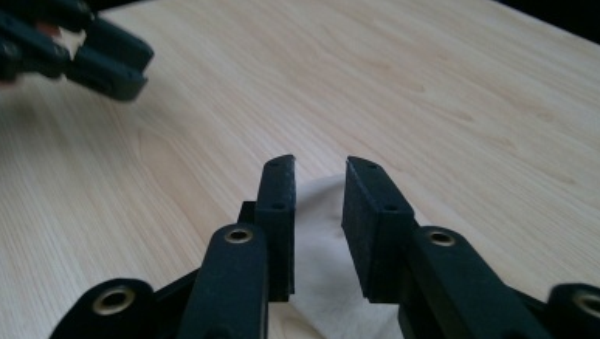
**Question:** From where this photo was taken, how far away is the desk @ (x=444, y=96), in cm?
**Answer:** ~30.5 cm

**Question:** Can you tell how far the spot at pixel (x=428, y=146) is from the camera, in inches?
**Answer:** ~10.3 in

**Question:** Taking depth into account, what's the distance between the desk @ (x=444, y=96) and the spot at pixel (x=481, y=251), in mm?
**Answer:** ~153 mm

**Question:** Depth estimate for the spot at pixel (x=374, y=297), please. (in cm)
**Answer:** ~8.0 cm

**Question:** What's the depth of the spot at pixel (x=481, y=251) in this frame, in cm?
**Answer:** ~20.6 cm

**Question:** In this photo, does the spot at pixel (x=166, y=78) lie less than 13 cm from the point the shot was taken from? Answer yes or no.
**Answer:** no

